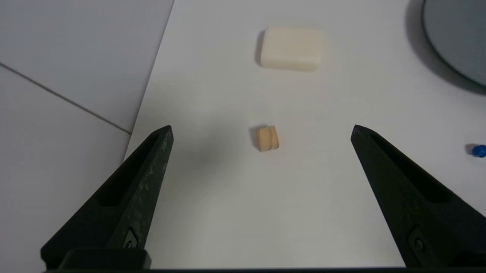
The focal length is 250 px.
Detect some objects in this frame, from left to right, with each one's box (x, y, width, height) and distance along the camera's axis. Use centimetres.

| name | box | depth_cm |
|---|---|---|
| small wooden block | [257, 126, 22, 26] | 31.2 |
| white rectangular block | [260, 27, 62, 44] | 34.4 |
| gray round plate | [422, 0, 64, 86] | 33.8 |
| small blue object | [472, 145, 14, 13] | 29.1 |

